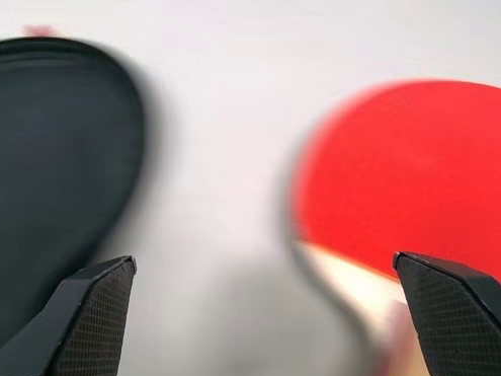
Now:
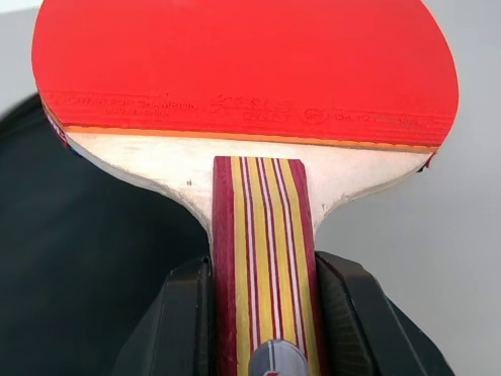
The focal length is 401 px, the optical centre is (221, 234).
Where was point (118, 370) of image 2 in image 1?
on the gripper
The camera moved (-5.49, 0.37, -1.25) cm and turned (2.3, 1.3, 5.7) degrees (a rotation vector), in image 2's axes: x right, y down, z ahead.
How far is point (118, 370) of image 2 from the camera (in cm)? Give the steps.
Match in image 1: it moves with the camera, so can't triangulate
Estimated depth ~ 6.2 cm
